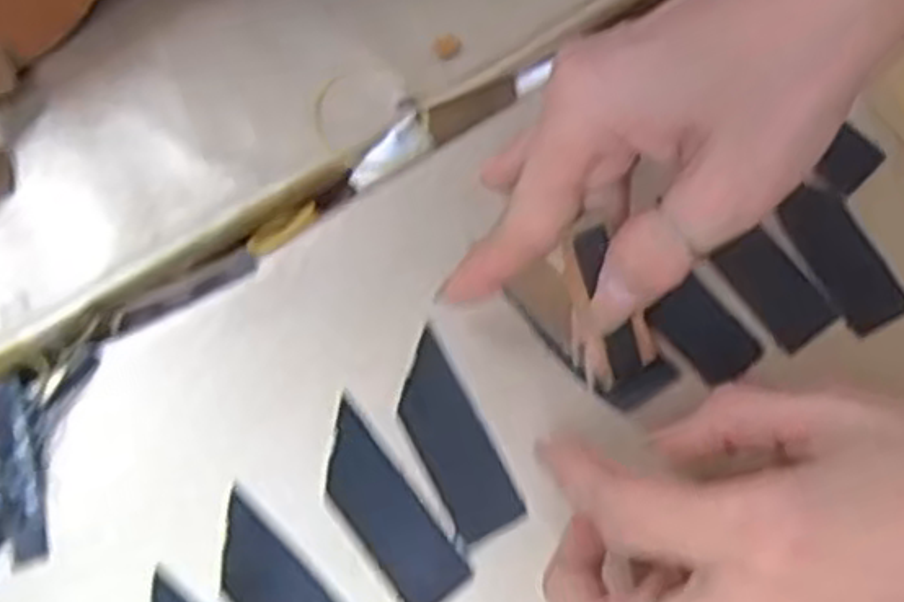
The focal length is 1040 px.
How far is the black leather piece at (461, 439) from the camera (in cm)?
32.1
